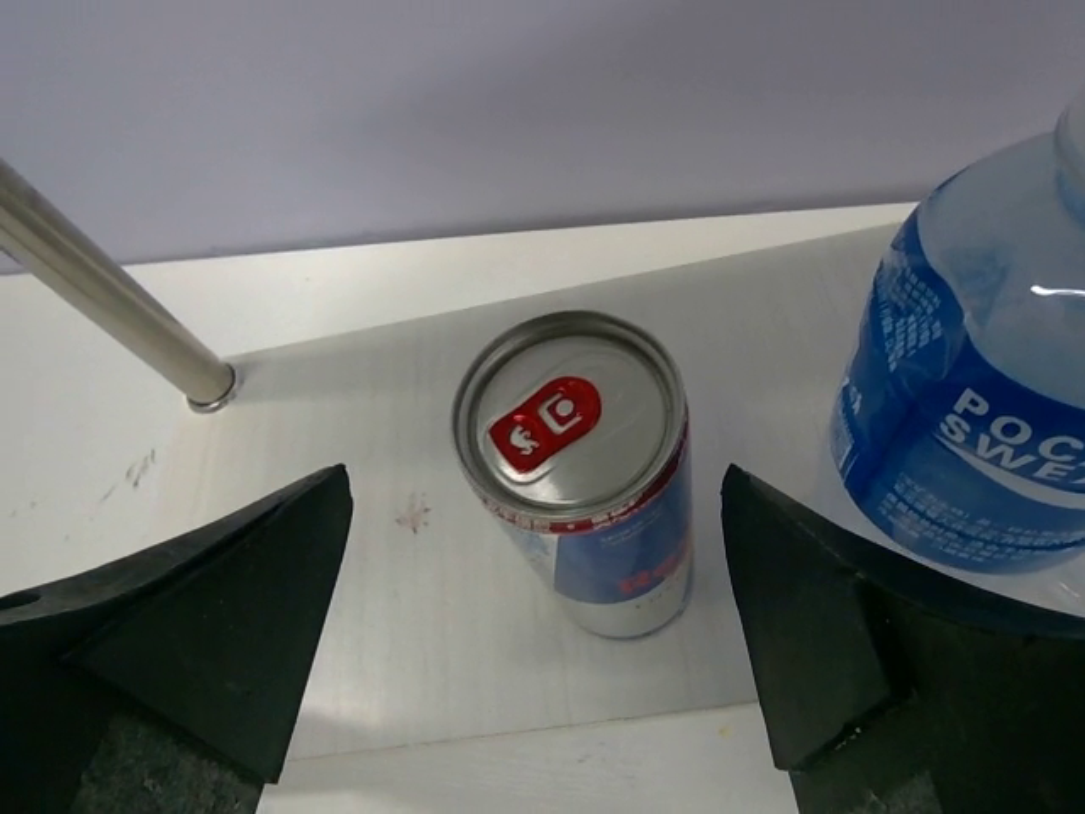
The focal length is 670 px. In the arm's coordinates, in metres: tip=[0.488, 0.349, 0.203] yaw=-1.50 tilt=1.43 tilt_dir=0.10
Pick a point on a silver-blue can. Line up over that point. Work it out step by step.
Silver-blue can: pixel (577, 467)
Going straight down, the gripper lands at: (532, 485)
Error right in the picture ~ 0.013 m
Error up in the picture ~ -0.002 m
Picture right, in the arm's axes = (cos(yaw), sin(yaw)) = (cos(-1.50), sin(-1.50)) = (0.071, -0.997)
Picture up, in the arm's axes = (-sin(yaw), cos(yaw)) = (0.997, 0.071)
Move = error right * picture right + error up * picture up = 0.013 * (0.071, -0.997) + (-0.002) * (0.997, 0.071) = (-0.001, -0.013) m
New position = tip + move = (0.488, 0.349) + (-0.001, -0.013) = (0.487, 0.336) m
Length of the move = sqrt((-0.001)**2 + (-0.013)**2) = 0.013 m
Already lined up (within 0.02 m)? 0.013 < 0.02, so yes
